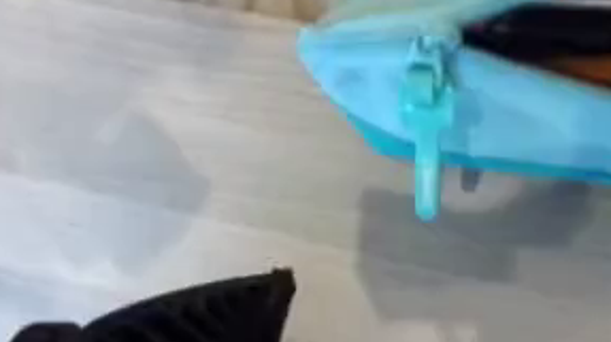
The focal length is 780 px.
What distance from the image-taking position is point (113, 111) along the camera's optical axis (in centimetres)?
37.6

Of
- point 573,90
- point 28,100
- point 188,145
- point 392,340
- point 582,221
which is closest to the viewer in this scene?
point 573,90

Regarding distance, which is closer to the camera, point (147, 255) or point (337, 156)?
point (337, 156)

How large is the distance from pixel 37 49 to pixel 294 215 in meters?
0.14

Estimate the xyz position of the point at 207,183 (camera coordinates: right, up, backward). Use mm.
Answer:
(-42, -6, -363)

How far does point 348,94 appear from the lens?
287 millimetres

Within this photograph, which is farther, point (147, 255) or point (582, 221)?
point (147, 255)

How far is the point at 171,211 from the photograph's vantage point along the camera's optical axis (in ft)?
1.22

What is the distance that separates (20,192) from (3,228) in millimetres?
21

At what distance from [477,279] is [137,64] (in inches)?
7.00

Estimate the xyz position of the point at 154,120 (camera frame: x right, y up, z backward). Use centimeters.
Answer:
(-6.5, 2.2, -36.9)

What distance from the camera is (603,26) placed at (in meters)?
0.26

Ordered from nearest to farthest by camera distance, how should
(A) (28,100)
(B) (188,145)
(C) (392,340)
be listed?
(C) (392,340), (B) (188,145), (A) (28,100)

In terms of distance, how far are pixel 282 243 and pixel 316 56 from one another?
0.389 ft

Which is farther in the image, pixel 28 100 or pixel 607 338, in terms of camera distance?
pixel 28 100

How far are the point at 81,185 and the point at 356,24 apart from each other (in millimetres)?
194

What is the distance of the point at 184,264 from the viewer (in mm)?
372

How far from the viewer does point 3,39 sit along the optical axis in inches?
15.44

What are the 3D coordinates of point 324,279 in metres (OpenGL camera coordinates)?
(0.009, -0.048, -0.347)

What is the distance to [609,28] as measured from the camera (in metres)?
0.26

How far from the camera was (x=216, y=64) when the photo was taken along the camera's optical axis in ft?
1.17

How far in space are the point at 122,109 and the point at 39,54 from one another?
0.153 ft

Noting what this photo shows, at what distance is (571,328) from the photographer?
1.015 ft
